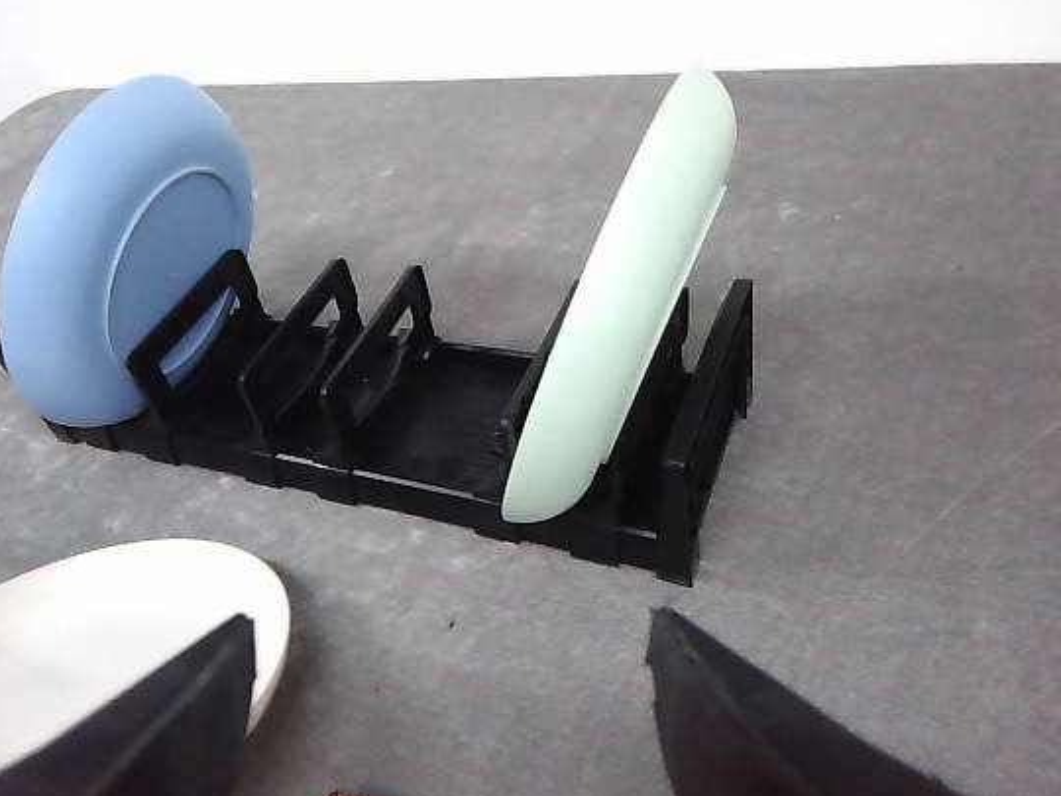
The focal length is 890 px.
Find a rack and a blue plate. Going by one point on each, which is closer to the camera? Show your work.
Rack: at (390, 415), depth ≈ 49.3 cm
Blue plate: at (138, 199), depth ≈ 42.2 cm
Comparison: 42.2 < 49.3
Answer: blue plate
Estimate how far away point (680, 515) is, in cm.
35.7
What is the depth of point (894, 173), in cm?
55.2
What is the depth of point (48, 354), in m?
0.422
